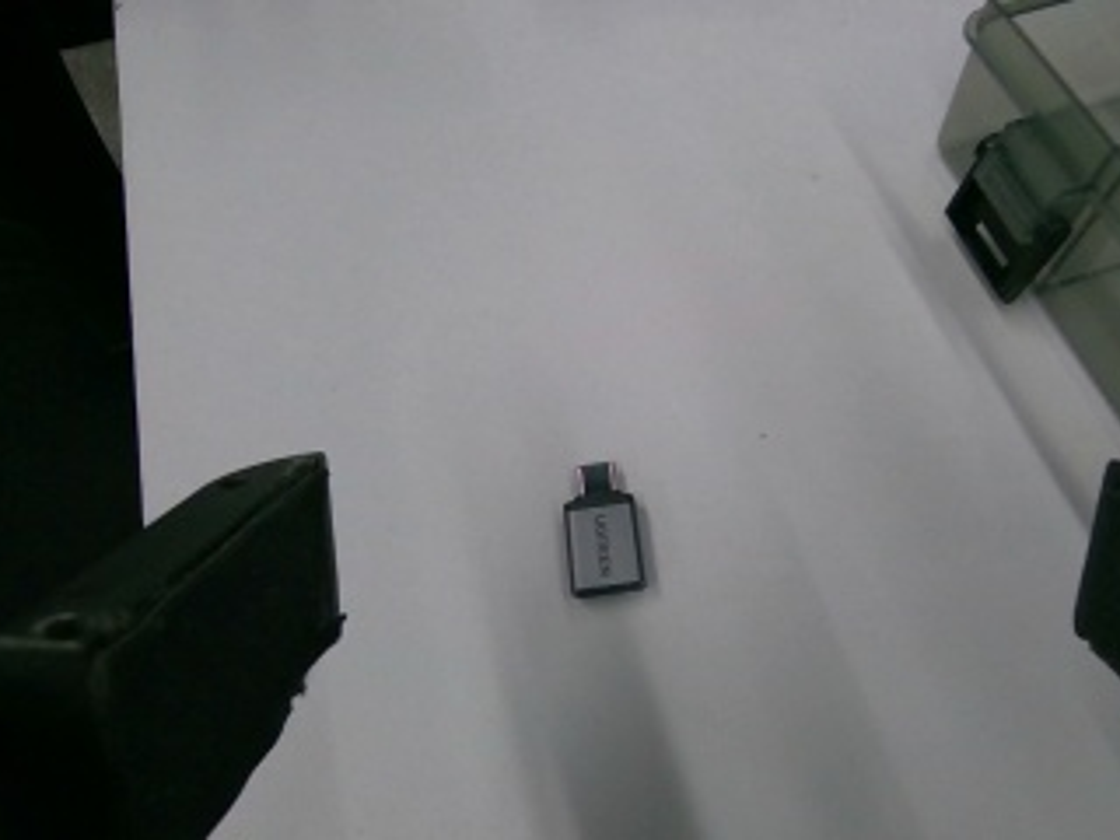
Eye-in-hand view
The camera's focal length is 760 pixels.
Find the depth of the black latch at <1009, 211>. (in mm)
Approximately 155 mm.
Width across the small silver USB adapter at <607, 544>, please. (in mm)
Approximately 14 mm.
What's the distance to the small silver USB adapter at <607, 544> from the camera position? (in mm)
Approximately 148 mm.
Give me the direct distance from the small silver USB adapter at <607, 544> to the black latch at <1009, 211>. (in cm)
Approximately 10.6 cm.
